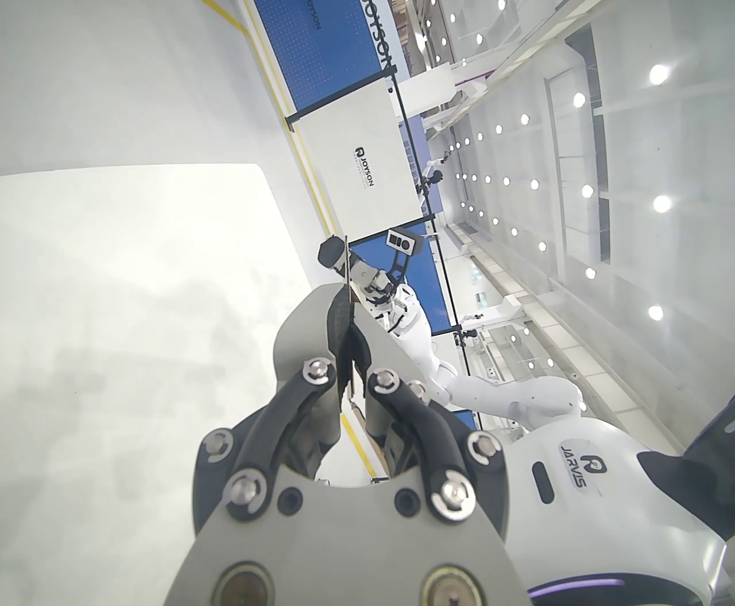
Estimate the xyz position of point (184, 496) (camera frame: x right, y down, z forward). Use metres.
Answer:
(-0.202, 0.227, 0.317)

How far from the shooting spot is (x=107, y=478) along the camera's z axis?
245 millimetres

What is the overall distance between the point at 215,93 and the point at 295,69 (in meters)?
1.366

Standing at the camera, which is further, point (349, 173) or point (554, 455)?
point (349, 173)

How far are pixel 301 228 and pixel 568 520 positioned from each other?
2.472 meters

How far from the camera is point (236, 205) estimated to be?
0.572m

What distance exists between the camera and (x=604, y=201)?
156.93 inches

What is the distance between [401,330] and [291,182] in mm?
2343

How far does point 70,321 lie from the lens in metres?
0.251

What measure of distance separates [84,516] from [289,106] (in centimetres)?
341.2

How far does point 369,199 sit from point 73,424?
3.112 m

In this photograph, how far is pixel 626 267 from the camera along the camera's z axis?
387.1 cm

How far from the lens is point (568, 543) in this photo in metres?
0.336

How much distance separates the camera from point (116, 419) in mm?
270

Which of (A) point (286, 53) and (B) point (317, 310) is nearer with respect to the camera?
(B) point (317, 310)

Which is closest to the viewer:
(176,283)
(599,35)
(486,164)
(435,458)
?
(435,458)

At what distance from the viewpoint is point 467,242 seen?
712.1 cm

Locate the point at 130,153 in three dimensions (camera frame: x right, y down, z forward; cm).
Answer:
(-86.9, -60.6, 102.2)

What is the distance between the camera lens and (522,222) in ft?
19.907

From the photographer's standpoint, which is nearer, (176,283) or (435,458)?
(435,458)

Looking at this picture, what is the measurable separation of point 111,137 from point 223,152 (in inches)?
28.97

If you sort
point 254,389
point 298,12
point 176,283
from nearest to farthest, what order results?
point 176,283 → point 254,389 → point 298,12

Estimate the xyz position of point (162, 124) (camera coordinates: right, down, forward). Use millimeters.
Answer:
(-873, -845, 1205)
